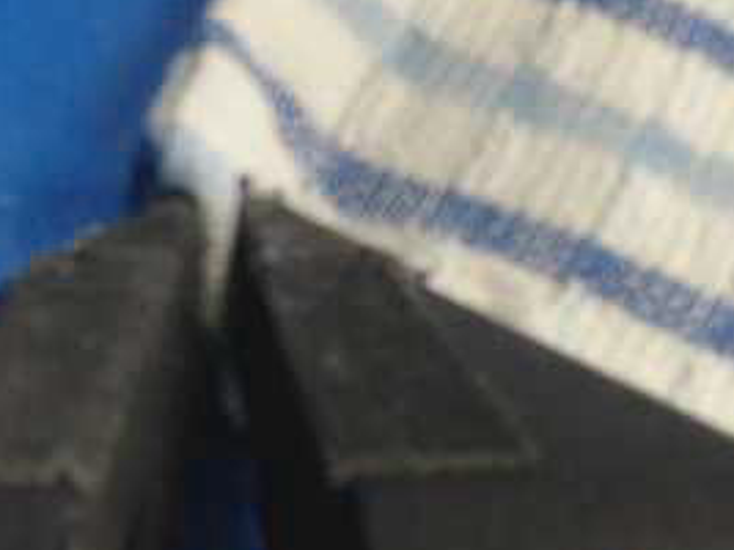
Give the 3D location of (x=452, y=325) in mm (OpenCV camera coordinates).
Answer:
(5, 3, 109)

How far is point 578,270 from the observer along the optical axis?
0.530ft

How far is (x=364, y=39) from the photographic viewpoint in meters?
0.168

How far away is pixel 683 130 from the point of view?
0.166 metres

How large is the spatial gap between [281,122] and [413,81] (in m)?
0.014

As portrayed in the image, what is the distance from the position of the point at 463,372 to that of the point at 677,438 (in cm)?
1.4

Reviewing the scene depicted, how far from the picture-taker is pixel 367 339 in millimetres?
106

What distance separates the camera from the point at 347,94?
0.166m

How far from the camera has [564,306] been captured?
16.1 centimetres

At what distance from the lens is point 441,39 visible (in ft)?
0.553

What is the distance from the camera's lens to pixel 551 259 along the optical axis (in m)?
0.162

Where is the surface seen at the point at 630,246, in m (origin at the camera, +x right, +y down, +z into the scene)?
(0.024, -0.003, 0.163)

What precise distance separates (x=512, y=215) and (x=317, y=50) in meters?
0.024

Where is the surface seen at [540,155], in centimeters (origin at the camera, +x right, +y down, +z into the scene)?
(1.6, -1.1, 16.4)

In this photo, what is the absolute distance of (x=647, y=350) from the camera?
0.160m
